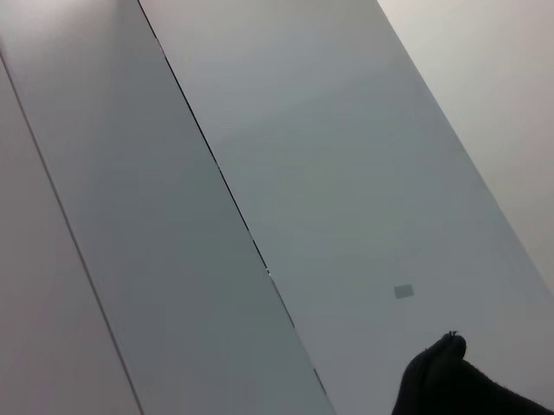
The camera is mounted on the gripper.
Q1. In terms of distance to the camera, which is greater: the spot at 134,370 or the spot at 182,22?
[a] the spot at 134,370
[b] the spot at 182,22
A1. [b] the spot at 182,22

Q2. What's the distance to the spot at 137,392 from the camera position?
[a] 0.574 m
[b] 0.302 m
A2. [a] 0.574 m

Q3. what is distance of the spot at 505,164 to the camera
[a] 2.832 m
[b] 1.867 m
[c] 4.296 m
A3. [b] 1.867 m

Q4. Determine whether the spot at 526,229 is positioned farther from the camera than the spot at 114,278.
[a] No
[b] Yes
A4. [b] Yes

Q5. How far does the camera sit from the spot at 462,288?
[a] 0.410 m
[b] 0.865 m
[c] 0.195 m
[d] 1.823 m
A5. [b] 0.865 m

